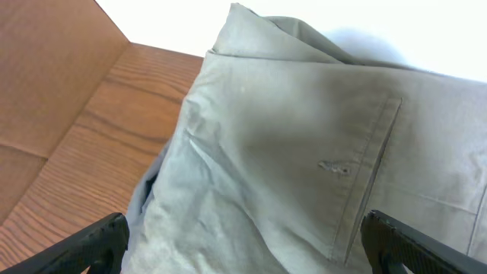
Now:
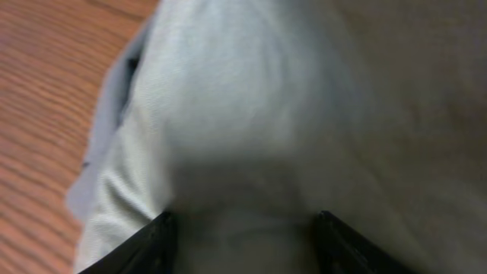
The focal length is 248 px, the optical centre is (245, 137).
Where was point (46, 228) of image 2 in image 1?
out of view
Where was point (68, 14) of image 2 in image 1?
[111, 150]
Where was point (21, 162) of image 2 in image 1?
hidden
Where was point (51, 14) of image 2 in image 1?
[101, 150]
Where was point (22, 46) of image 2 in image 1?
[83, 168]
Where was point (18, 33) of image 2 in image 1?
[81, 160]
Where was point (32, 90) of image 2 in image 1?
[87, 194]
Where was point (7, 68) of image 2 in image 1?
[73, 181]
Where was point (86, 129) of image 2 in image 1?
hidden
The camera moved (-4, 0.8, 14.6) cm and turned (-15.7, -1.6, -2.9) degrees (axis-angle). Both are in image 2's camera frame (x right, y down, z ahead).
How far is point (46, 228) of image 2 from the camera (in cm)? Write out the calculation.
Same point in image 1: out of view, so can't triangulate
Depth ≈ 15.1 cm
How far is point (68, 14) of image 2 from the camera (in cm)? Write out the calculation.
Same point in image 1: (111, 150)
Lens distortion: small
Corrected for the turn = (111, 150) rotated by (15.7, 1.6, 2.9) degrees = (118, 75)
Parallax in y = 75 − 14 = 61 px
Pixels from centre = 75 − 137 = -62 px
Depth = (focal length × move down − pixels from centre × move ahead) / parallax = (248 × 0.8 − (-62) × 14.6) / 61 = (198.4 − (-905.2)) / 61 = 1103.6 / 61 = 18.1 cm
